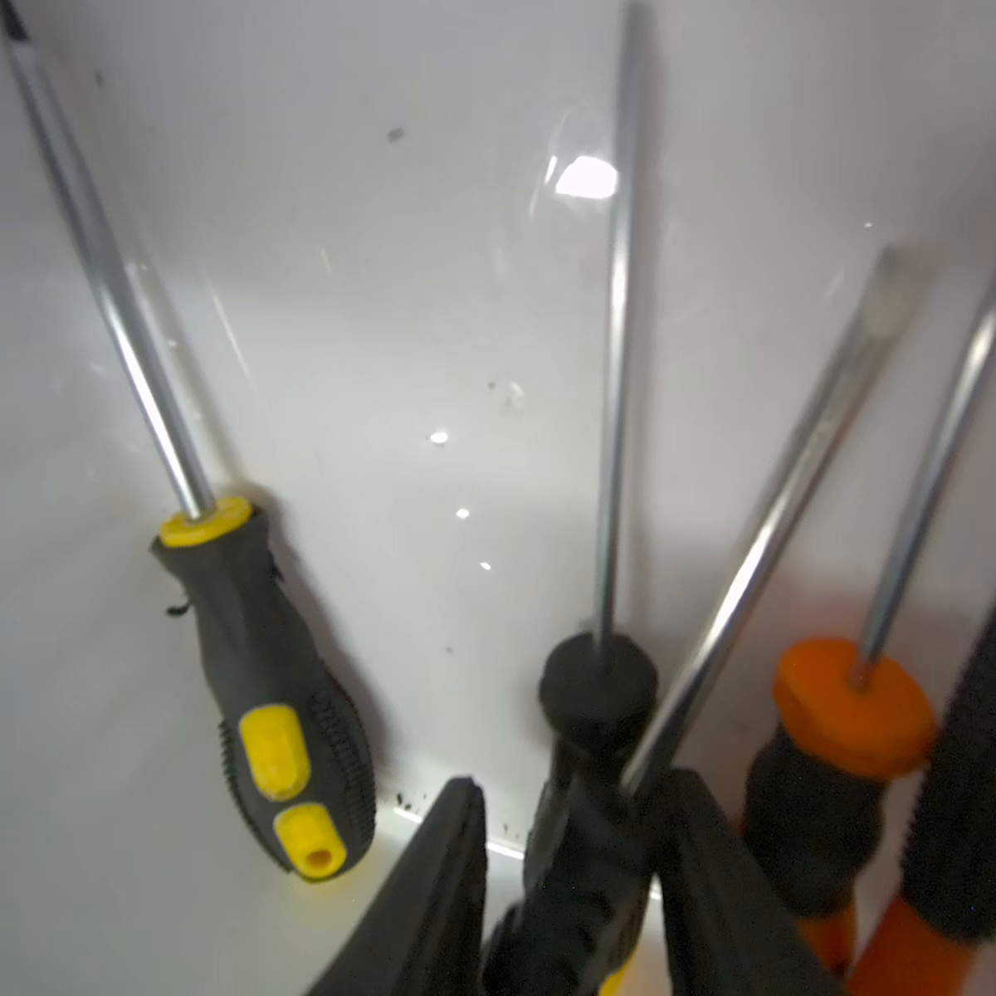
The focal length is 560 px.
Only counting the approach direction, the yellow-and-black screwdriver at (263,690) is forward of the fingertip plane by 1.4 cm.
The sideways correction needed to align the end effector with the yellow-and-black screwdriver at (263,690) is 5.7 cm to the left.
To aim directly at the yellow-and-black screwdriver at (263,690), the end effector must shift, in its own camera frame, up.
